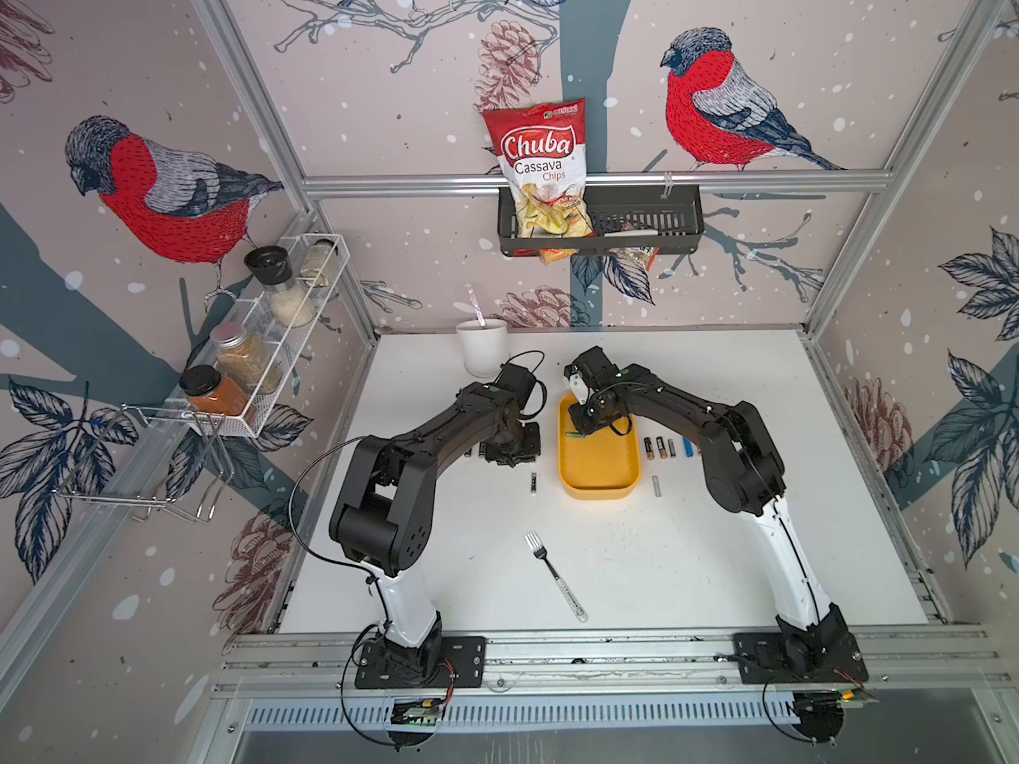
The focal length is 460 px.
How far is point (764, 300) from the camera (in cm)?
124.1
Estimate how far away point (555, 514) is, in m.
0.920
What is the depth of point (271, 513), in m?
0.876
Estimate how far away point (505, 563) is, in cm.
85.5
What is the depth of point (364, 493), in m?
0.499
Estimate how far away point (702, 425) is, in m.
0.630
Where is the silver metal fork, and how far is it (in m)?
(536, 547), 0.869 m
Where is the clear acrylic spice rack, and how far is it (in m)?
(287, 288), 0.771 m
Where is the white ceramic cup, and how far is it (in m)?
(483, 348), 1.082 m
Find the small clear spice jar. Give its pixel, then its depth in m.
(320, 256), 0.884 m
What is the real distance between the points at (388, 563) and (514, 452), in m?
0.357
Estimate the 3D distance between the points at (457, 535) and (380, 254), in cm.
67.5
